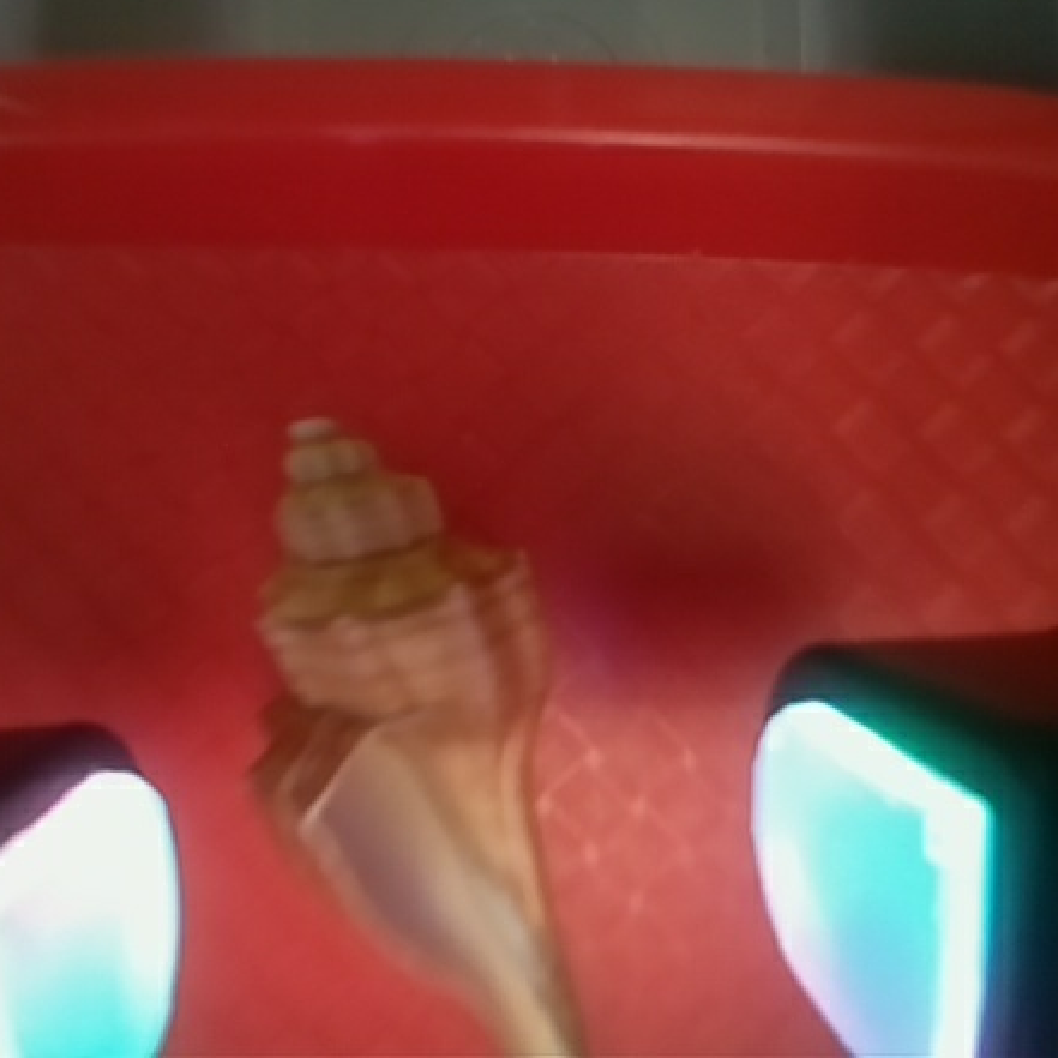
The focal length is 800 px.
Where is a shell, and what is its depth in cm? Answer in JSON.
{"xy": [389, 732], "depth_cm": 6.8}
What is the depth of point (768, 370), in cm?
9.9
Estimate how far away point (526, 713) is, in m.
0.074
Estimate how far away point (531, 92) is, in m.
0.087
